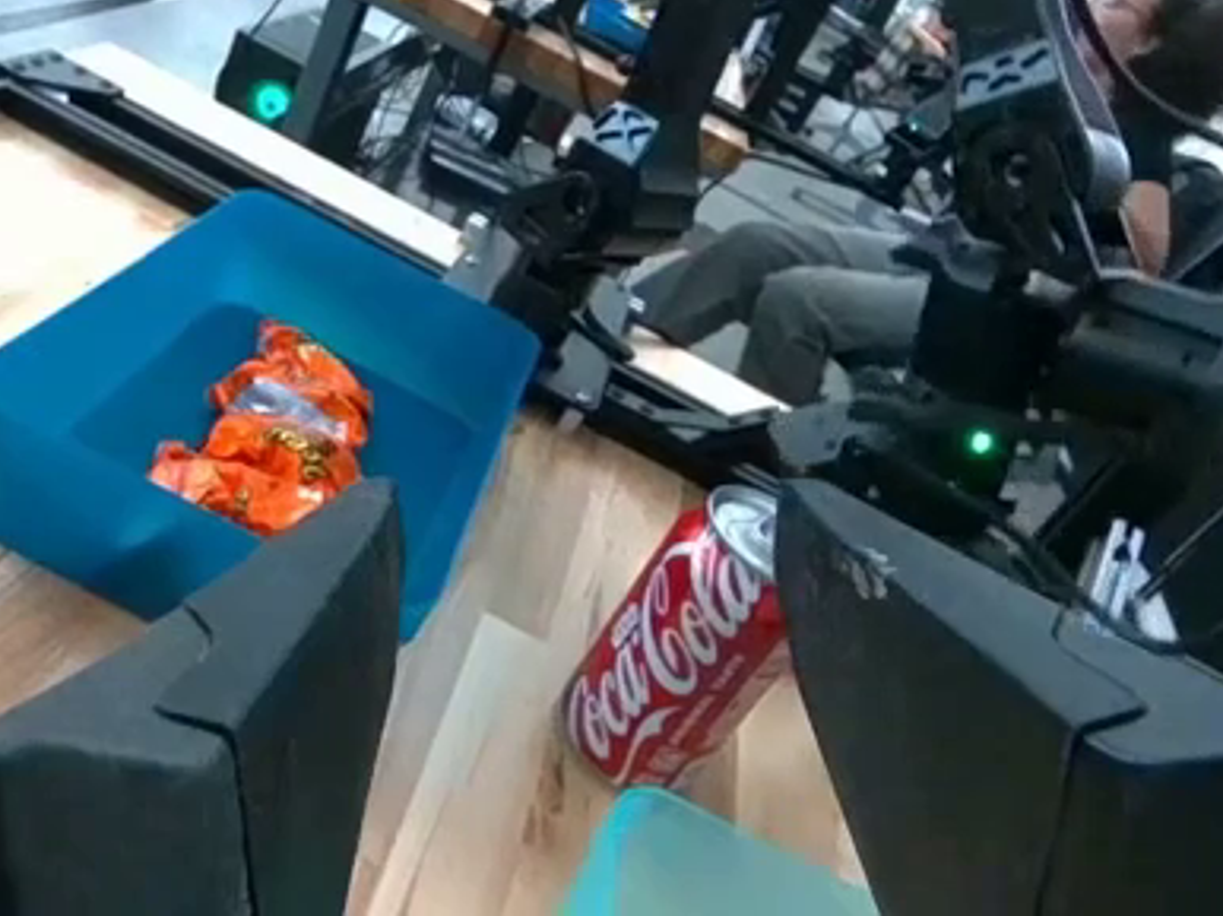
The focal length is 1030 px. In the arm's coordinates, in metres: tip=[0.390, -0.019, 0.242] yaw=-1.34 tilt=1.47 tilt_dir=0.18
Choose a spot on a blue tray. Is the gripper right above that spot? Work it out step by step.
Blue tray: pixel (90, 391)
Where the gripper would land: below the picture
Gap right in the picture ~ -0.116 m
Gap up in the picture ~ 0.318 m
Picture right, in the arm's axes = (cos(yaw), sin(yaw)) = (cos(-1.34), sin(-1.34)) = (0.229, -0.973)
Picture up, in the arm's axes = (-sin(yaw), cos(yaw)) = (0.973, 0.229)
Move = gap right * picture right + gap up * picture up = -0.116 * (0.229, -0.973) + 0.318 * (0.973, 0.229) = (0.283, 0.186) m
Target = tip + move = (0.390, -0.019) + (0.283, 0.186) = (0.673, 0.167) m
Length of the move = sqrt(0.283**2 + 0.186**2) = 0.339 m
Lined up (within 0.02 m)? 0.339 >= 0.02, so no
